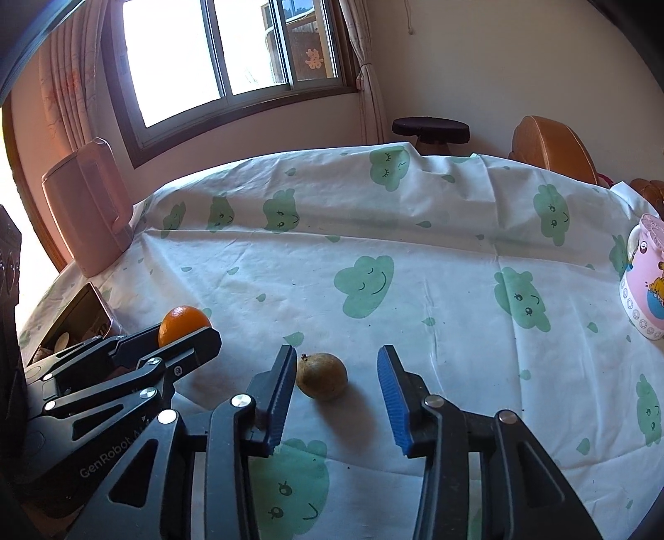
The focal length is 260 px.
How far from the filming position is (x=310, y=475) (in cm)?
10.1

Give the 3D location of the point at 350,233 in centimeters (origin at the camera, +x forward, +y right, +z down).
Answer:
(23.8, 1.5, -5.0)

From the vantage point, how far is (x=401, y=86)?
1.669 metres

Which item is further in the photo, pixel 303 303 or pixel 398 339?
pixel 303 303

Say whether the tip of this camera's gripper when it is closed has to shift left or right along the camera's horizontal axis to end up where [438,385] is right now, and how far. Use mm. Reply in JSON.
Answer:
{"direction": "right", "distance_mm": 55}

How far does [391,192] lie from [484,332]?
0.500 ft

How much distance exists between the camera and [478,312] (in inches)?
6.07

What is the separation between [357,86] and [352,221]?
2.125m

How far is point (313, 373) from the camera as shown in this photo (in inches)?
4.84

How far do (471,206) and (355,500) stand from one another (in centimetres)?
23.3

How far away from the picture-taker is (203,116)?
95.7 cm

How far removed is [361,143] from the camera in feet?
6.471

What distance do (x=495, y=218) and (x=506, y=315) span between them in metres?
0.096

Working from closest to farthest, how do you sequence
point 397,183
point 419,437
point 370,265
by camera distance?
point 419,437, point 370,265, point 397,183

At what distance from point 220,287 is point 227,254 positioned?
5.0 cm

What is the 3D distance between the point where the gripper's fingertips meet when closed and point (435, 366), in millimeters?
57

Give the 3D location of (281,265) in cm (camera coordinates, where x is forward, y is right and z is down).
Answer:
(22.2, -4.7, -1.9)

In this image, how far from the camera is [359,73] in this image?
1544 mm

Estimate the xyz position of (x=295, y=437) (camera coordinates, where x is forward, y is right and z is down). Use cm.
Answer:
(11.7, -2.1, 8.0)

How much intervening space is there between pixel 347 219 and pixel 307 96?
65.13 inches

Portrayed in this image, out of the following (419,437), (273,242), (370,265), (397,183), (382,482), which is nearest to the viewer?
(419,437)

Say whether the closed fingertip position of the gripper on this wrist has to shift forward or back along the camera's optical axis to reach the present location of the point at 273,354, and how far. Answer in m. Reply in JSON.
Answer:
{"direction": "forward", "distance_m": 0.029}

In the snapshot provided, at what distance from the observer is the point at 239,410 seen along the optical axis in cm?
6.9

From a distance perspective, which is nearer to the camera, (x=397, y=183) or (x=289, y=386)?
(x=289, y=386)

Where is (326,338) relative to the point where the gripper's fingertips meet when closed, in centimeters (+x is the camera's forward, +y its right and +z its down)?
(3.2, -0.6, -0.3)

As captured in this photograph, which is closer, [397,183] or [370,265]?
[370,265]

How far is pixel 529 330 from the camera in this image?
134 mm
